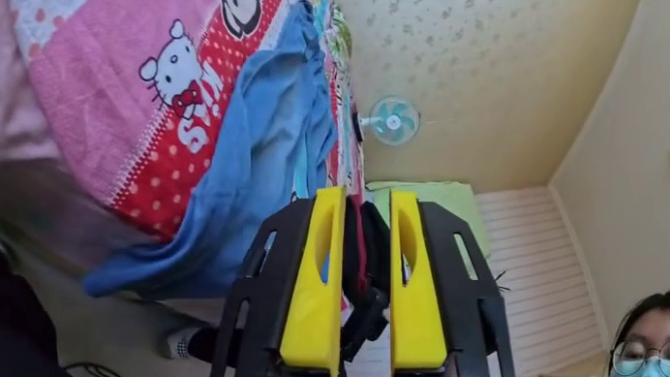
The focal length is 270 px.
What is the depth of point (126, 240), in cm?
20.2
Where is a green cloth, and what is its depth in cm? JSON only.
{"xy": [459, 198], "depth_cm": 276.1}
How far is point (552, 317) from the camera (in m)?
2.366
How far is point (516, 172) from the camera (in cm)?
289.5
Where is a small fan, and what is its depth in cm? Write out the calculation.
Location: (394, 120)
Endpoints: (376, 104), (407, 141)
Span in the image = sqrt((407 - 376)^2 + (141 - 104)^2) = 48 px
Real span: about 34.8 cm
Distance = focal length * real span / span in the image = 270 * 34.8 / 48 = 195.8 cm
